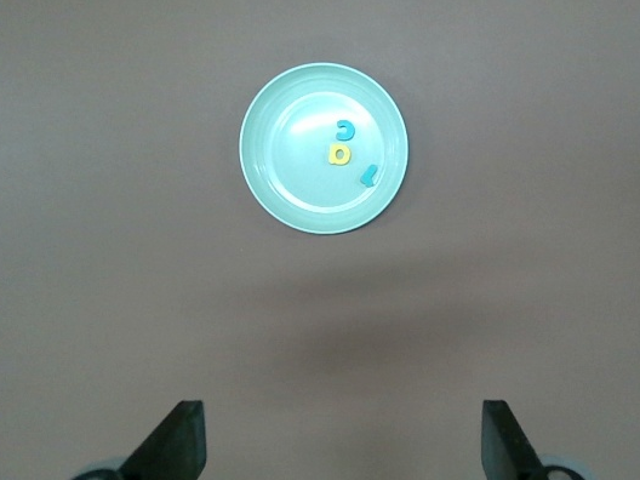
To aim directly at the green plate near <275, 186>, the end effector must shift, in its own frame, up.
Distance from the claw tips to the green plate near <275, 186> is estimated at 0.435 metres.
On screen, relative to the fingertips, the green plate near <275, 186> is higher.
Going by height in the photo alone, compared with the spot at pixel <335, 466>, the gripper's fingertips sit higher.
